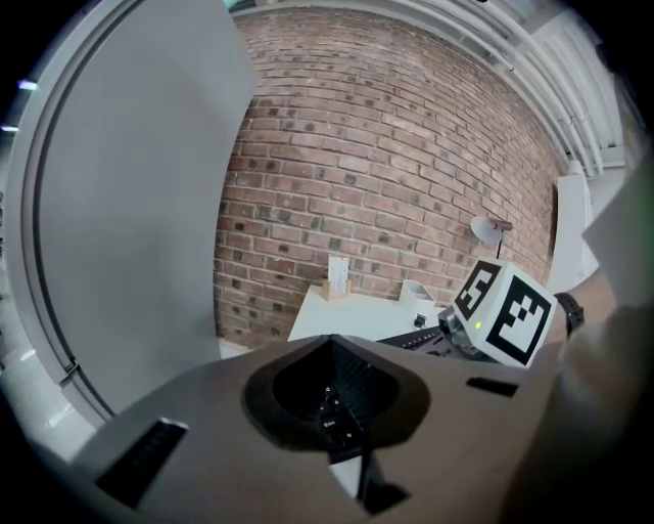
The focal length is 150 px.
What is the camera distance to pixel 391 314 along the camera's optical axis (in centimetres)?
44.8

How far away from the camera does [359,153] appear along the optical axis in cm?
47.8

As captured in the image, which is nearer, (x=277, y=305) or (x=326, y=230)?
(x=326, y=230)

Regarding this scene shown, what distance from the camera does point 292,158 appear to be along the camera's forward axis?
48.1cm

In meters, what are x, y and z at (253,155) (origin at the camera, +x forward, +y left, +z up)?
(0.474, 0.273, 0.395)

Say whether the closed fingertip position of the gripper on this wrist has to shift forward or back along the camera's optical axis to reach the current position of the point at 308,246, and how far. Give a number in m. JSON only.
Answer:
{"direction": "forward", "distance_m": 0.435}

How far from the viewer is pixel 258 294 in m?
0.58

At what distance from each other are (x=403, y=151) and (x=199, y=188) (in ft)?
2.26

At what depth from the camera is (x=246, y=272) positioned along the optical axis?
0.56 meters

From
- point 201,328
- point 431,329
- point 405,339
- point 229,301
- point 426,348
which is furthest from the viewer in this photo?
point 229,301

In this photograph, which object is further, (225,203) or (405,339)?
(225,203)

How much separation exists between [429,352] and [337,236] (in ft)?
1.47

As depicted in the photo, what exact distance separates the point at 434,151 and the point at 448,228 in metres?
0.32

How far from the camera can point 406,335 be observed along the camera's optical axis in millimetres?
304

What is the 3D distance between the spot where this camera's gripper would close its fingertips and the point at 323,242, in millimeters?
449

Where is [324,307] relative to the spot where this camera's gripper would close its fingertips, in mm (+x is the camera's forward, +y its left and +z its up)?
(307, 16, -75)

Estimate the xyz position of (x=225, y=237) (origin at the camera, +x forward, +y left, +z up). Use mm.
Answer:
(532, 397, 91)

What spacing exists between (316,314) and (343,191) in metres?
0.41

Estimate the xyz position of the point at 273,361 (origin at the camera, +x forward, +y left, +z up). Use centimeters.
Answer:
(6.6, 2.7, -4.9)

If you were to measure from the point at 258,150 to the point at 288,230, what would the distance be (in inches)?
12.96

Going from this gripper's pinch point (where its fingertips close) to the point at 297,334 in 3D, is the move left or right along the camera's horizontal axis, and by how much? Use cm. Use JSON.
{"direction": "left", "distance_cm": 6.6}

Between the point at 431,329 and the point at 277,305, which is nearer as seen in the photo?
the point at 431,329

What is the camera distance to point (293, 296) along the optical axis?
578mm

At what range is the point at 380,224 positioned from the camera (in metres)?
0.53

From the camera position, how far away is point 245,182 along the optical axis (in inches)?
19.47

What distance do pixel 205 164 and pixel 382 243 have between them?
62.1 cm

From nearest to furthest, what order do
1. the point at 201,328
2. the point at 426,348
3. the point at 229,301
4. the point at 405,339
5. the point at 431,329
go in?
1. the point at 426,348
2. the point at 405,339
3. the point at 431,329
4. the point at 201,328
5. the point at 229,301
